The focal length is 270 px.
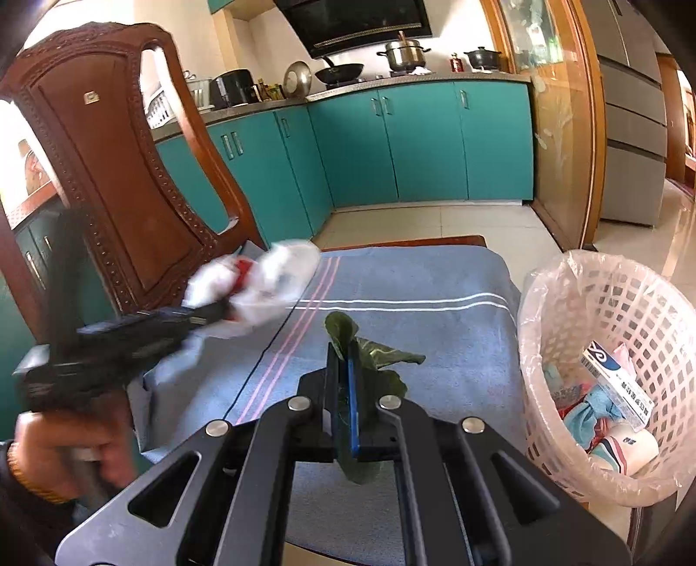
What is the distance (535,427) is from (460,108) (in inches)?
57.77

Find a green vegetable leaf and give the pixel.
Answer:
[378,361]

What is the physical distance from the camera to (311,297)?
1.197ft

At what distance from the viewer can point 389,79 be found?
109.3cm

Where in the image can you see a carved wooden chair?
(113, 173)

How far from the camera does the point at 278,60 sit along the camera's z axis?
144.6cm

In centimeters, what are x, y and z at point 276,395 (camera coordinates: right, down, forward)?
(-6.8, 11.3, 24.6)

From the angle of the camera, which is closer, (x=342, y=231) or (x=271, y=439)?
(x=271, y=439)

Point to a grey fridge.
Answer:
(630,130)

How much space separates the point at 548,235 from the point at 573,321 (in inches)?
44.29

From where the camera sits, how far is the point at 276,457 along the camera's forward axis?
55mm

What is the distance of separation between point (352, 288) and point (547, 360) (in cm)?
30.1

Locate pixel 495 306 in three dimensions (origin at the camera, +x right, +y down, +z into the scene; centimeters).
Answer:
(16.1, 2.6, 25.4)

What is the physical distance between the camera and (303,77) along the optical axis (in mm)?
1330

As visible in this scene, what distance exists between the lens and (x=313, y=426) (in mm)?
72

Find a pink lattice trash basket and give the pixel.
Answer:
(609,330)

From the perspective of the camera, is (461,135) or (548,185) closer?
(548,185)

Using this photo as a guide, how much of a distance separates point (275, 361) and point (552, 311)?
304 mm

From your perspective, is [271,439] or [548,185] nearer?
[271,439]

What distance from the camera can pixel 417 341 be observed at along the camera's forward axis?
0.257 m

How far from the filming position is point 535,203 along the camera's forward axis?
123.0 centimetres
